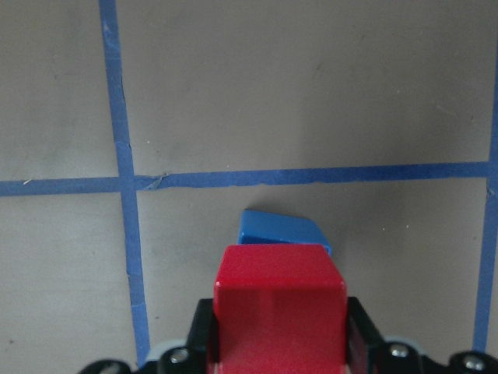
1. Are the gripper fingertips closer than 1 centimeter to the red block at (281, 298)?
no
